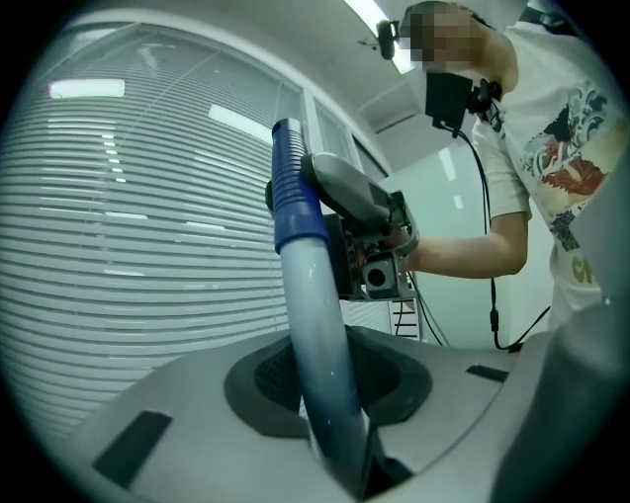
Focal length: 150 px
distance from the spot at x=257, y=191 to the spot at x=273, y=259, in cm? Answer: ~23.0 centimeters.
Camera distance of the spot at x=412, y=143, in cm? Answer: ~201.1 centimeters.
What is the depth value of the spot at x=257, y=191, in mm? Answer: ~450 millimeters.
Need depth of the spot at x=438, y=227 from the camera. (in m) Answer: ~1.385 meters.
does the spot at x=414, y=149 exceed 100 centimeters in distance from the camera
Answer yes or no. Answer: Yes.
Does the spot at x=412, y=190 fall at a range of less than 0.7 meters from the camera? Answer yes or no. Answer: No.
